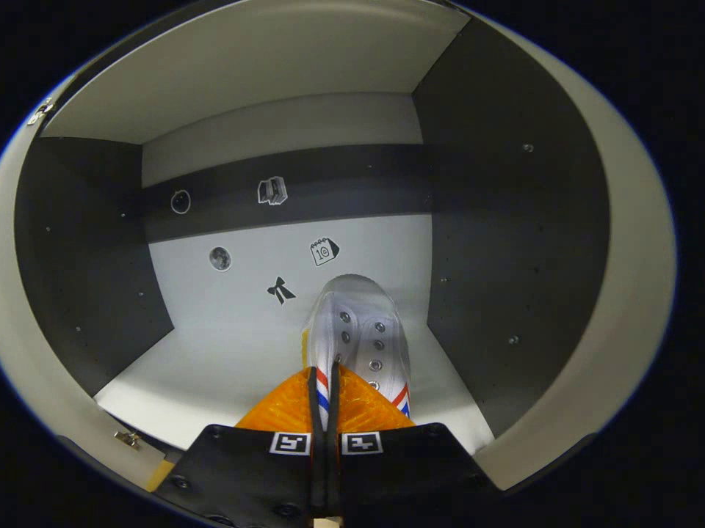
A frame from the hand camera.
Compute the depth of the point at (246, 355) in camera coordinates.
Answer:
approximately 30.6 centimetres
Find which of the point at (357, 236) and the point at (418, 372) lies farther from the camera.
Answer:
the point at (357, 236)
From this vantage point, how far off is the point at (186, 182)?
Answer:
approximately 28.0 centimetres
